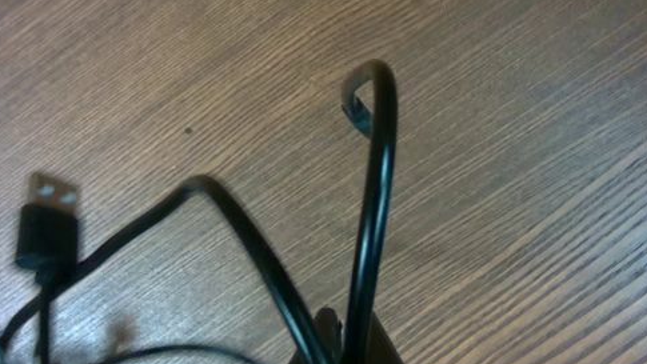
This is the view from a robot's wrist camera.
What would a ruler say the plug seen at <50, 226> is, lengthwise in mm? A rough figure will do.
about 57 mm
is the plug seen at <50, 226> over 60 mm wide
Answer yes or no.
no
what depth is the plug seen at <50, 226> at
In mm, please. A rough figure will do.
about 229 mm
